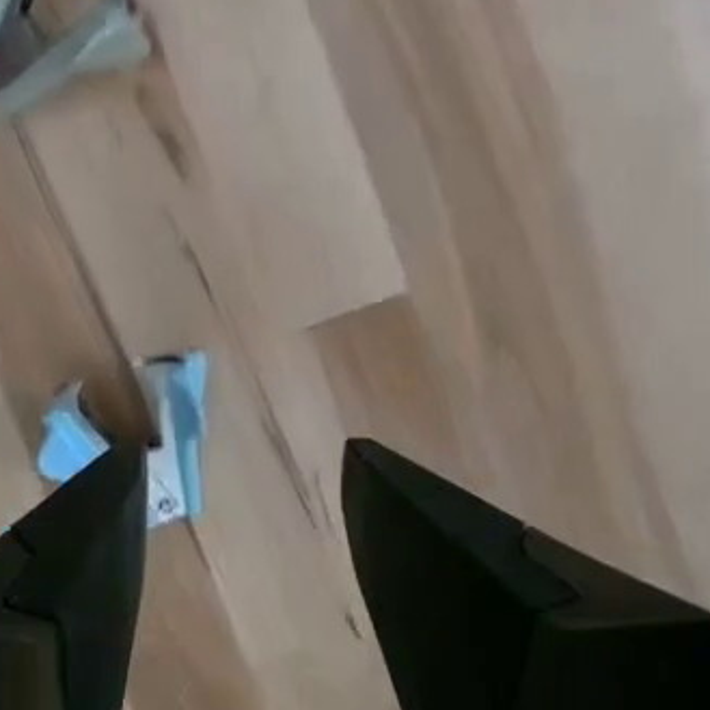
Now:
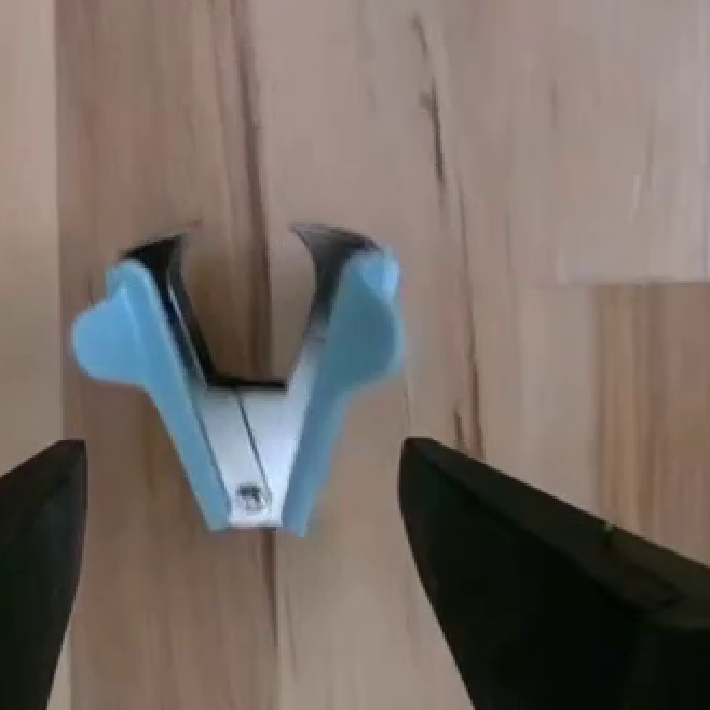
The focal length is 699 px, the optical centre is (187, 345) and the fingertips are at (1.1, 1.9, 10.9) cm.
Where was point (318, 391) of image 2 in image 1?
[180, 440]
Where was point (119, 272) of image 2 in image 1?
[56, 426]
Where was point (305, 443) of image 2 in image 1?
[183, 467]
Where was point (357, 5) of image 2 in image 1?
[128, 208]
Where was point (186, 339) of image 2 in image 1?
[102, 440]
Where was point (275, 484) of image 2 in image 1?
[176, 493]
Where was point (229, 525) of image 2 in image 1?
[159, 522]
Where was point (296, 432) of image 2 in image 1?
[175, 463]
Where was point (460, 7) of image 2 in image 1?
[186, 195]
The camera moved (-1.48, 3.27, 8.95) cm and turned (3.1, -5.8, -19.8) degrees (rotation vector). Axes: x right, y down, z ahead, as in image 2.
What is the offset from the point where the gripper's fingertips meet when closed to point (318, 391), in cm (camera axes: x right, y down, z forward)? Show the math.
Match in image 1: (180, 440)
Lens distortion: small
With the camera's turn undone = (180, 440) rotated by (-3.1, 5.8, 19.8) degrees = (211, 482)
Disparity in x = 211 - 318 = -107 px
Pixels from centre = 211 - 187 = 24 px
Depth = (focal length × move right - pixels from centre × move ahead) / disparity = (699 × (-1.48) - 24 × 8.95) / (-107) = (-1034.52 - 214.8) / (-107) = -1249.32 / (-107) = 11.7 cm
Right of the camera = (x - centre x) × depth / focal length = (318 - 187) × 11.7 / 699 = 2.2 cm
Down from the camera = (y - centre y) × depth / focal length = (391 - 345) × 11.7 / 699 = 0.8 cm
From the fingertips = (right, down, depth) - fingertips = (2.2, 0.8, 11.7) - (1.1, 1.9, 10.9) = (1.1, -1.1, 0.8) cm
If I closed now, would that point be between the fingertips? maybe
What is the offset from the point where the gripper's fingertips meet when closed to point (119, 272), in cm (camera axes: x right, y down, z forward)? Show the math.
Match in image 1: (56, 426)
Lens distortion: small
With the camera's turn undone = (56, 426) rotated by (-3.1, 5.8, 19.8) degrees = (100, 425)
Disparity in y = 425 - 272 = 153 px
Pixels from centre = 425 - 345 = 80 px
Depth = (focal length × move down - pixels from centre × move ahead) / disparity = (699 × 3.27 - 80 × 8.95) / 153 = (2285.73 - 716) / 153 = 1569.73 / 153 = 10.3 cm
Right of the camera = (x - centre x) × depth / focal length = (119 - 187) × 10.3 / 699 = -1.0 cm
Down from the camera = (y - centre y) × depth / focal length = (272 - 345) × 10.3 / 699 = -1.1 cm
From the fingertips = (right, down, depth) - fingertips = (-1.0, -1.1, 10.3) - (1.1, 1.9, 10.9) = (-2.1, -3.0, -0.6) cm
If I closed now, would that point be between the fingertips? no
